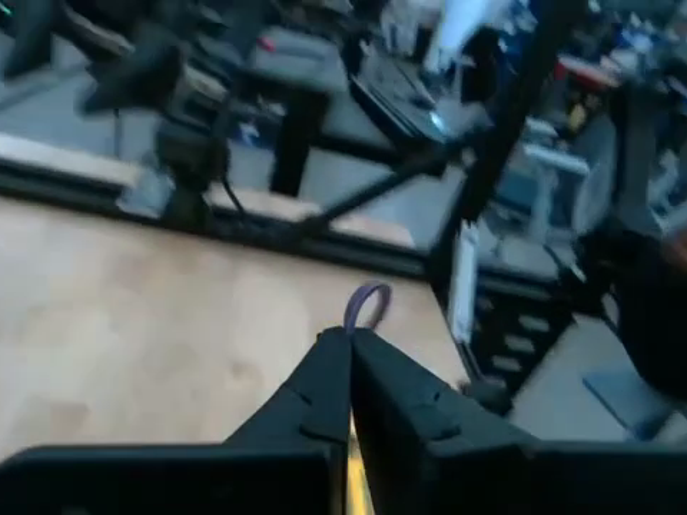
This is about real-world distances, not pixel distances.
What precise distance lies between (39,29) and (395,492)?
1.095 ft

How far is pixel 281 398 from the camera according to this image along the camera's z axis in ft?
0.230

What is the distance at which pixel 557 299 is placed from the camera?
2.303 ft

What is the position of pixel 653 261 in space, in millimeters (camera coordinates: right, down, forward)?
(425, 5, 671)

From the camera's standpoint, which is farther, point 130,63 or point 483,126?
point 483,126

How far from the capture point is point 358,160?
102.0 cm

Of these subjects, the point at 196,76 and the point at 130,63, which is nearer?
the point at 130,63

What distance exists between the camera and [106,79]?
10.63 inches

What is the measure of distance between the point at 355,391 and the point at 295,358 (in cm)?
39.3

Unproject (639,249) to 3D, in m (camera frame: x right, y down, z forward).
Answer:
(0.420, -0.011, 0.694)

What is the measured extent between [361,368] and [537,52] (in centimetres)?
53.3

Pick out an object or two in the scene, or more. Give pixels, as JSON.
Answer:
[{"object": "purple ring band", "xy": [365, 309]}]

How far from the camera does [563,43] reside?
1.664 ft

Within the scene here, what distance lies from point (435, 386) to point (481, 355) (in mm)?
698

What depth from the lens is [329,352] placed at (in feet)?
0.296

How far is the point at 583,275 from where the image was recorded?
2.369ft

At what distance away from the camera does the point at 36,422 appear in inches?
12.96

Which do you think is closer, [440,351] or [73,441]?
[73,441]
